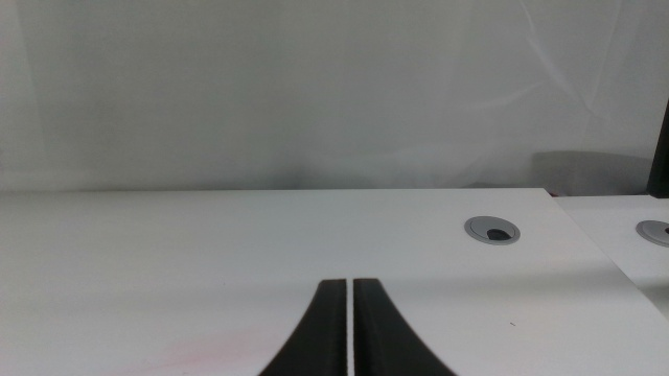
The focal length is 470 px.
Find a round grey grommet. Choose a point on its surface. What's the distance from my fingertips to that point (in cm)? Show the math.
Where the fingertips would meet: at (360, 312), depth ≈ 11.9 cm
Round grey grommet: at (491, 230), depth ≈ 51.5 cm
Forward = object depth - fingertip depth = 51.5 - 11.9 = 39.6 cm
Right of the fingertips ≈ 16.4 cm
Down from the fingertips ≈ 1.5 cm
Distance = √(forward² + right² + down²) = √(39.6² + 16.4² + 1.5²) = 42.9 cm
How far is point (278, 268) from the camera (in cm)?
44.6
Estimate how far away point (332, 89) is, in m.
0.564
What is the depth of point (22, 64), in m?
0.514
